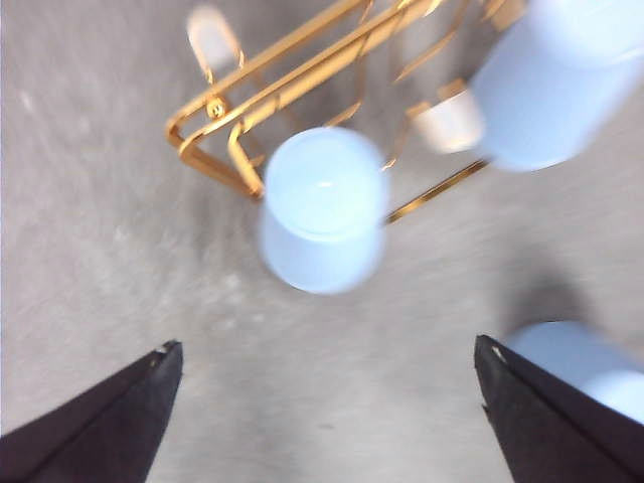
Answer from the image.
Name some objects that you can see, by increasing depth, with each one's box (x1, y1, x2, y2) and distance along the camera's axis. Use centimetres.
light blue cup: [260, 127, 388, 294]; 22.1 cm
light blue cup: [471, 0, 644, 171]; 24.1 cm
light blue cup: [507, 322, 644, 425]; 28.9 cm

